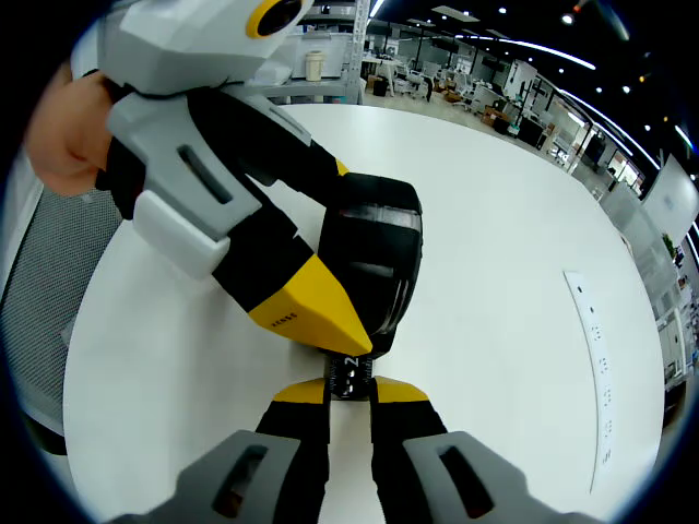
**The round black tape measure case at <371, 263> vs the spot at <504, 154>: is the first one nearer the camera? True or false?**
True

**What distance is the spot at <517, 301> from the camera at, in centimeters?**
17.3 cm

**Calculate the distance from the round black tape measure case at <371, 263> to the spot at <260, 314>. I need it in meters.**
0.045 m

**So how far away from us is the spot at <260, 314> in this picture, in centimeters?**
6.9 cm

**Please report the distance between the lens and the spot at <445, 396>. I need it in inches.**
5.0 in

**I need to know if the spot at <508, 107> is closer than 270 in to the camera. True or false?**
True

